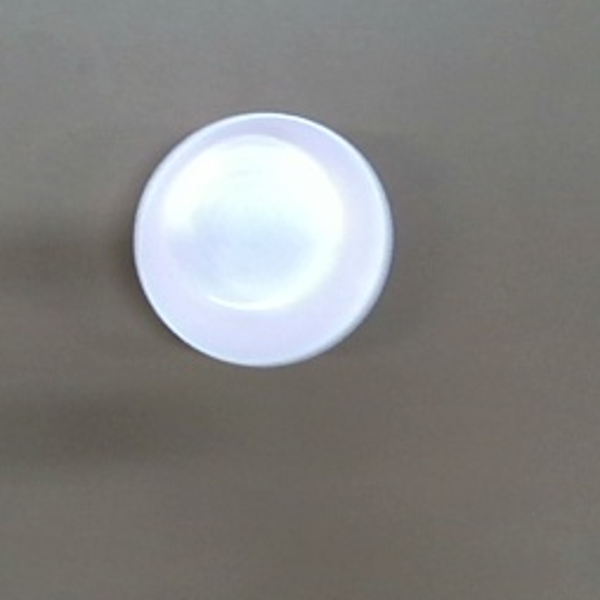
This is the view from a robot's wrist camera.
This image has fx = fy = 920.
Q: The white bowl less wide than 20 centimetres? Yes or no?
A: yes
Q: Please tell me the depth of the white bowl as seen from the camera.
A: 46.4 centimetres
